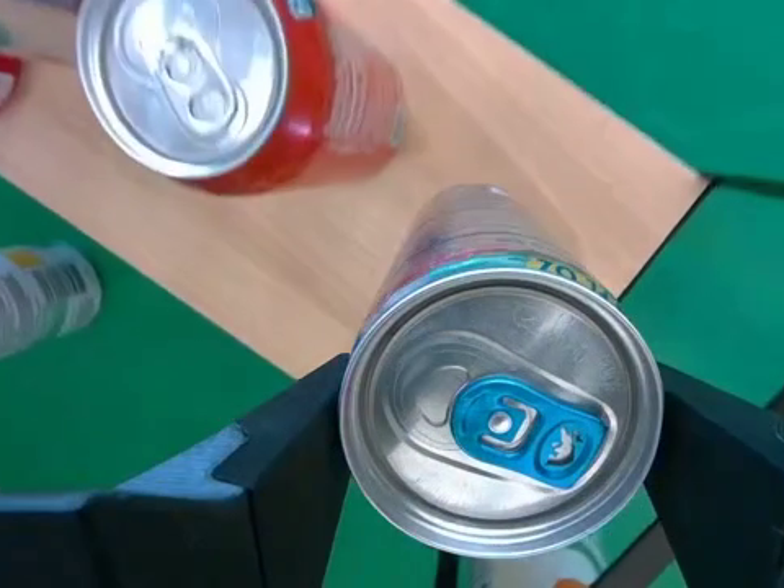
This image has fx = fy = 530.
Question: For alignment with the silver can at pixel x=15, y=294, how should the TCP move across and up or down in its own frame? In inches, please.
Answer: left 9.5 in, down 1.6 in

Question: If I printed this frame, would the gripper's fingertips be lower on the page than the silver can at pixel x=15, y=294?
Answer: yes

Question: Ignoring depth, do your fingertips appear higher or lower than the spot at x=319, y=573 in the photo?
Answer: higher

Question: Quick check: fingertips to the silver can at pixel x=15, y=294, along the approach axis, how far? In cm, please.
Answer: 16.1 cm

